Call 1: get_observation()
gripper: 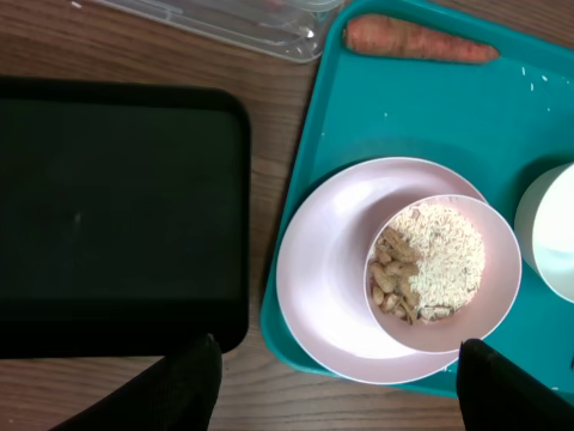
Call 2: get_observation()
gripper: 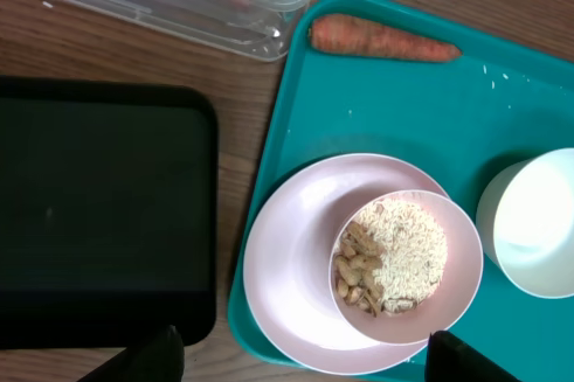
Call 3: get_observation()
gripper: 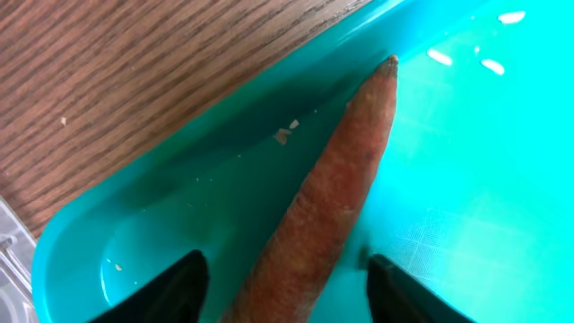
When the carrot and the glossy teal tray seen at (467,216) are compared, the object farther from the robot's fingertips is the glossy teal tray.
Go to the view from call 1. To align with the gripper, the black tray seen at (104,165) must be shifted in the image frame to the right.
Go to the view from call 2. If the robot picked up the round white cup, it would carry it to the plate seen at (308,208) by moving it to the left in the frame.
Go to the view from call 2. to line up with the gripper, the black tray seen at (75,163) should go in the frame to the right.
